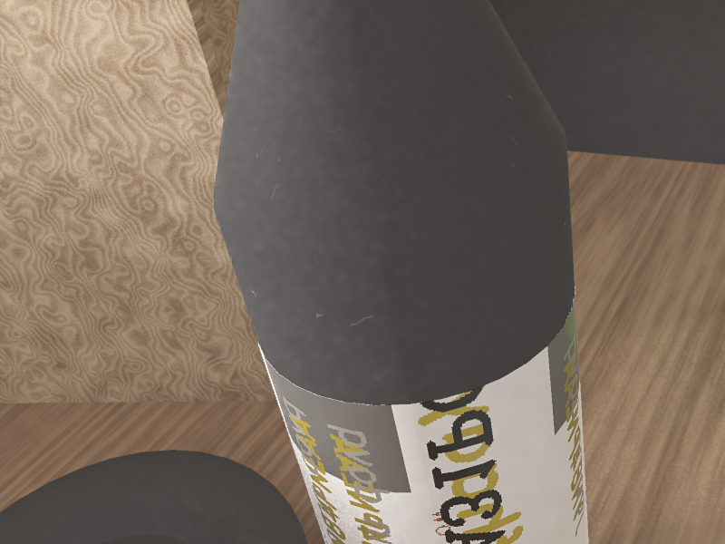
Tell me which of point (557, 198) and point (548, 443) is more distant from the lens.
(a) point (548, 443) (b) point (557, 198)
a
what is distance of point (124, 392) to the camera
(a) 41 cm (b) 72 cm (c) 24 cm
a
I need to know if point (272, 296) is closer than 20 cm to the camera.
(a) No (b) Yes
b
